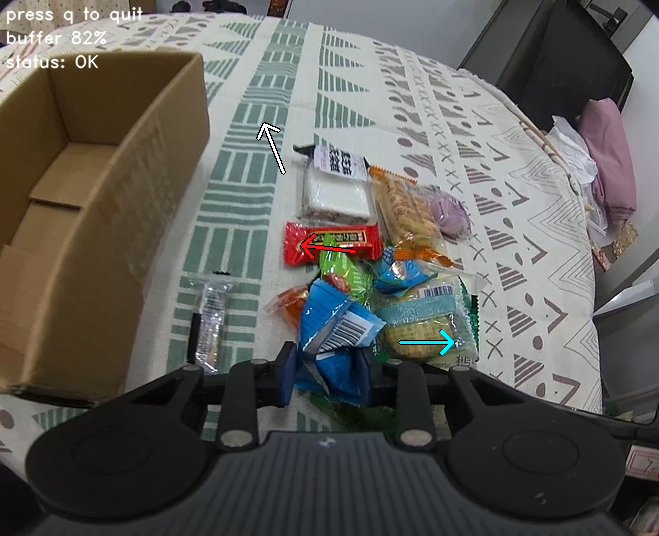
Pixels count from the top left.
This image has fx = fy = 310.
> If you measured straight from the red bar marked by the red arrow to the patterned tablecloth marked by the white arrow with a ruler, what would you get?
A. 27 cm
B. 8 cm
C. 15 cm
C. 15 cm
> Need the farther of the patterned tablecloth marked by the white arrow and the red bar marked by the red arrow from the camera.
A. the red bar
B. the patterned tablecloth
B. the patterned tablecloth
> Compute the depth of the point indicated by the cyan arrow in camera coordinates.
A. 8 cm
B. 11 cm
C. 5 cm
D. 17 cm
D. 17 cm
